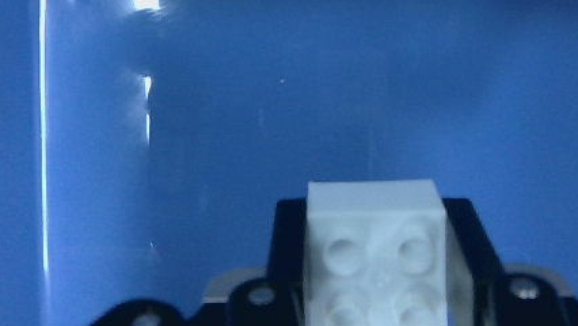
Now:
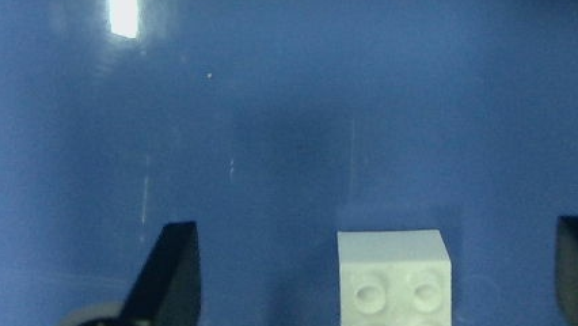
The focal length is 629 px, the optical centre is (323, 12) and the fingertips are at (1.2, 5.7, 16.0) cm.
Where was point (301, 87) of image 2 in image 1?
[336, 86]
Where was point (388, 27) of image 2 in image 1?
[414, 36]
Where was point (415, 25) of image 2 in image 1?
[438, 34]
